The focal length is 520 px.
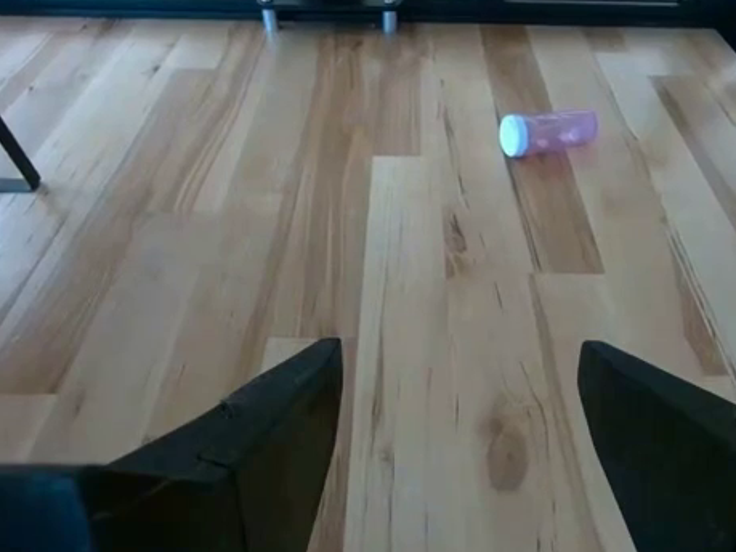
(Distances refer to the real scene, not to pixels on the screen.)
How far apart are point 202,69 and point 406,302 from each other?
0.28 metres

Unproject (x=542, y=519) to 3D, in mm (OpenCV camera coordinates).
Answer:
(68, 94, 194)

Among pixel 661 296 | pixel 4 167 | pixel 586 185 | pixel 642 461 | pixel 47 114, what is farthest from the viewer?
pixel 47 114

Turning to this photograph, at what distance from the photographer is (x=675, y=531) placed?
0.07m

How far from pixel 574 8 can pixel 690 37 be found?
0.11 meters

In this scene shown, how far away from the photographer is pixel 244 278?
0.28 metres

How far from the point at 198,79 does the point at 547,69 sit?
10.99 inches

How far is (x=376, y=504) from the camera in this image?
0.666 ft

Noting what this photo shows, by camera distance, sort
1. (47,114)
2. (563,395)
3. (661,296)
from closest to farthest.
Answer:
(563,395)
(661,296)
(47,114)

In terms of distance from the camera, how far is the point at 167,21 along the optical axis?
0.49 metres

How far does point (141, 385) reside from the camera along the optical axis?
245mm

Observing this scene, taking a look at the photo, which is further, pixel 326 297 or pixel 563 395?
pixel 326 297

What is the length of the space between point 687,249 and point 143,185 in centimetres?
32.8

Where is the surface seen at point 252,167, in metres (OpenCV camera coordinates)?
(-0.073, -0.070, 0.343)

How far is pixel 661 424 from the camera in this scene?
7.3cm

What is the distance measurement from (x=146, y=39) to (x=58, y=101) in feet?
0.34

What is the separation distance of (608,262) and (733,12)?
1.136 ft

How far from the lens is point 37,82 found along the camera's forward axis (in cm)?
42.2

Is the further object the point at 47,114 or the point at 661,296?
the point at 47,114

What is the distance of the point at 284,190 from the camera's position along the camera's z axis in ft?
1.07

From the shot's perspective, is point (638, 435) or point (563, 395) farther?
point (563, 395)

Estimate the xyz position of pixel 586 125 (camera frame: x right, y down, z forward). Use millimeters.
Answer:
(147, -101, 335)

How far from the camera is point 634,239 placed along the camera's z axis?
0.29 meters
